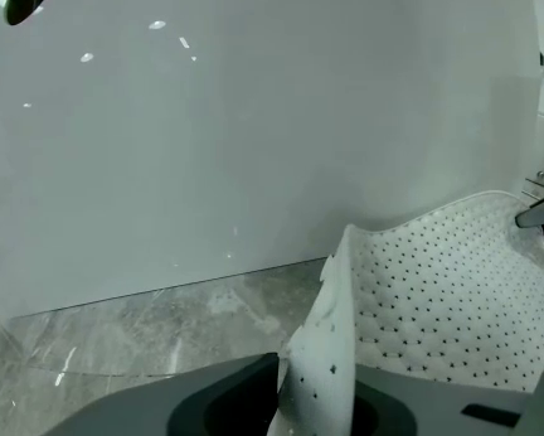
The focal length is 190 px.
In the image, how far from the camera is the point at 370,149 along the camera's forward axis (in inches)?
7.73

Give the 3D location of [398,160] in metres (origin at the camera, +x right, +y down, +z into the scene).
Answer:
(0.148, -0.074, 0.203)

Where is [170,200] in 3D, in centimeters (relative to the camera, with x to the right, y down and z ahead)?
(-10.8, -2.1, 19.7)

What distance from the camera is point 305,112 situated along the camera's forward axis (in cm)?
17.7

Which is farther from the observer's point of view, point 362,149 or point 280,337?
point 362,149

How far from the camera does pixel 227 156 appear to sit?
0.613 feet

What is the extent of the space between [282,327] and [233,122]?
0.657 feet

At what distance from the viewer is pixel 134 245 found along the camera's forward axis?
0.693ft

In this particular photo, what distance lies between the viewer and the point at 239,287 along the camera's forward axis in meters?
0.22

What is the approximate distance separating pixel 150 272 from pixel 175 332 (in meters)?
0.10

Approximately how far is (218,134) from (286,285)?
0.18m

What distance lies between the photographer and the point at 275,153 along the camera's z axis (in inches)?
7.51

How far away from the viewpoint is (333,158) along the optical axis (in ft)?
0.65

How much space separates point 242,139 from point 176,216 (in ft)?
0.35

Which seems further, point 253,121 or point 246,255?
point 246,255

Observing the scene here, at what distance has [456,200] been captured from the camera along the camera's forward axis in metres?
0.23

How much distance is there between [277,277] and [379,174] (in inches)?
6.95

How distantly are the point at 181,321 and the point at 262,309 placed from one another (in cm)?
9.6

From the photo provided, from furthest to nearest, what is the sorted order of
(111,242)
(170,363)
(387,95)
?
(111,242)
(387,95)
(170,363)

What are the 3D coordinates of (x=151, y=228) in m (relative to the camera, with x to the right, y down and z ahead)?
(-0.140, 0.008, 0.206)

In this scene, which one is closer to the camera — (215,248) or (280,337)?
(280,337)

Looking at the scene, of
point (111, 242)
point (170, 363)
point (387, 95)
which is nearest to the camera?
point (170, 363)

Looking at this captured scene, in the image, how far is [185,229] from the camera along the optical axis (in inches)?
8.37
